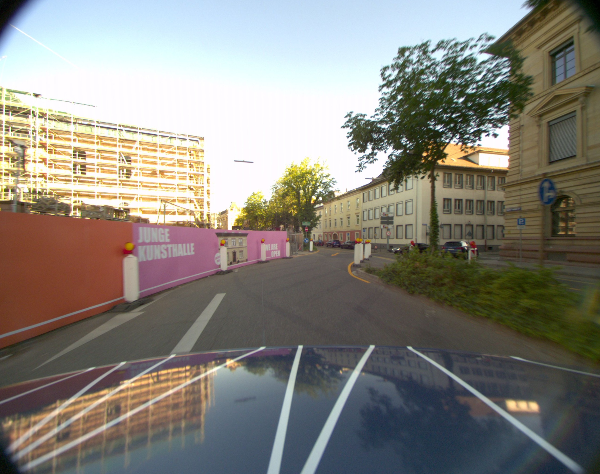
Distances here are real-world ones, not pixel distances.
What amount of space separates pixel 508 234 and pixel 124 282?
871 inches

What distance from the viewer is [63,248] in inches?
152

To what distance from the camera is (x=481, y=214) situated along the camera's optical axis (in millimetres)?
29444

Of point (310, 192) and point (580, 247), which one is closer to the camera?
point (580, 247)

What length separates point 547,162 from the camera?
1354 centimetres

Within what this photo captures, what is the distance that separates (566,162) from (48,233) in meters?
22.8

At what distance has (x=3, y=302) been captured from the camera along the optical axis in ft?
10.1

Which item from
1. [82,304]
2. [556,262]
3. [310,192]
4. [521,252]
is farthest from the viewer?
[310,192]

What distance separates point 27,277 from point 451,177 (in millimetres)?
36494

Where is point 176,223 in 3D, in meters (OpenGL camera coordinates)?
(-20.33, 2.17, -35.09)

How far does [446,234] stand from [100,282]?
34.0 metres

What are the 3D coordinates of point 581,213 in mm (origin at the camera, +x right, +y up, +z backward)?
(15817, 1285, -11845)

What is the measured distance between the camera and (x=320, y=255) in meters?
19.7

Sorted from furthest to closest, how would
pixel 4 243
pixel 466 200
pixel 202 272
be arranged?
1. pixel 466 200
2. pixel 202 272
3. pixel 4 243

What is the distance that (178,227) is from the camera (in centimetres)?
3584

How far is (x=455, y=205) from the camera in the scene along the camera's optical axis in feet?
112

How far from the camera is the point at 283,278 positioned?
8.60 meters

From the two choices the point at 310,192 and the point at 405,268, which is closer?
the point at 405,268

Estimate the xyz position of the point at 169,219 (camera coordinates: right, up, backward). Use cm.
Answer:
(-2129, 291, -3475)

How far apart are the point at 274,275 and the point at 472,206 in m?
32.7

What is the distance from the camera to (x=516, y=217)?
15.0 metres

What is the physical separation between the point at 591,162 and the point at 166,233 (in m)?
21.1
